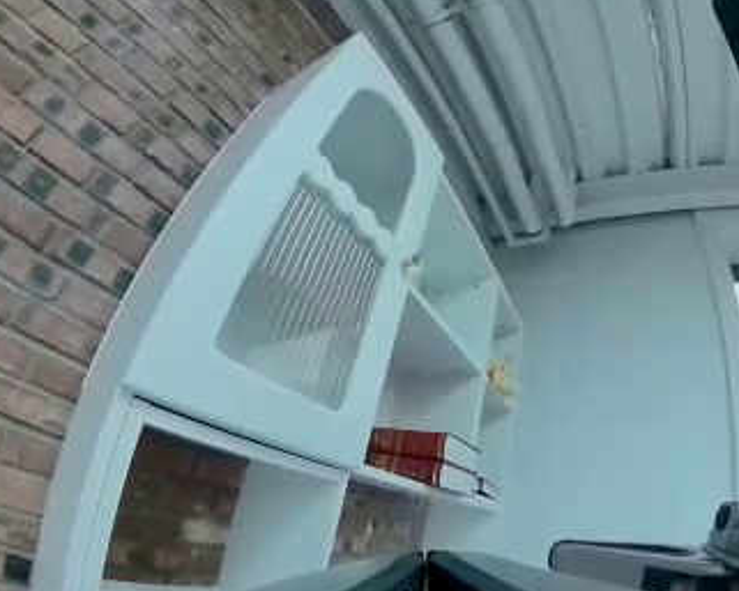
(1) What's the distance to the surface at (x=691, y=447) from the camera position? Reply in plain English.
Solution: The surface at (x=691, y=447) lies at roughly 79.5 cm from the camera.
(2) What's the depth of the surface at (x=477, y=247) in this frame? Reply in plain English.
Solution: The surface at (x=477, y=247) lies at roughly 91.0 cm from the camera.
(3) Camera-to-surface at (x=447, y=318) range? Reply in plain English.
Solution: From the viewpoint of this photo, the surface at (x=447, y=318) is 98.3 cm away.
(4) Tell me whether the surface at (x=583, y=178) is closer to the camera than the surface at (x=514, y=486). Answer yes or no.
Solution: no
(5) From the surface at (x=447, y=318), how far is the surface at (x=477, y=247)? Reply in plain English.
Solution: Measured point to point, the surface at (x=447, y=318) and the surface at (x=477, y=247) are 21.7 cm apart.
(6) Quick check: how far is the surface at (x=514, y=486) from the surface at (x=203, y=421)? Reply in plain English.
Solution: The real-world distance between the surface at (x=514, y=486) and the surface at (x=203, y=421) is approximately 117.5 cm.
